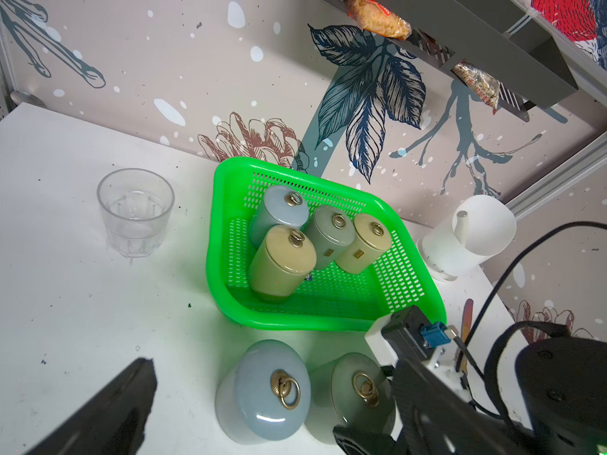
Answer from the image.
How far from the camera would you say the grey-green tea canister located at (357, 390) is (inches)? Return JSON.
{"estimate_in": 10.6}

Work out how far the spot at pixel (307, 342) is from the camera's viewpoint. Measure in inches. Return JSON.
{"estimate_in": 15.1}

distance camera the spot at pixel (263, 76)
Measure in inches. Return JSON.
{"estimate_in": 17.9}

